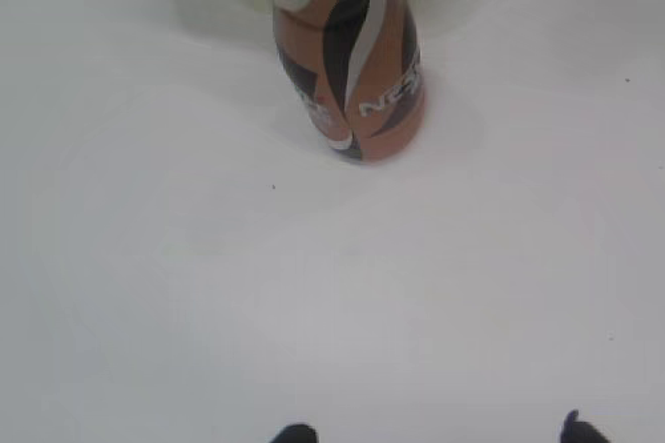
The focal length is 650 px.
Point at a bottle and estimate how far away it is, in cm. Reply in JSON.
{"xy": [349, 52], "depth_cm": 24.1}
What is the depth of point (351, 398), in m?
0.32
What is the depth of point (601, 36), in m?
0.34
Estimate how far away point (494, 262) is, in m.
0.33
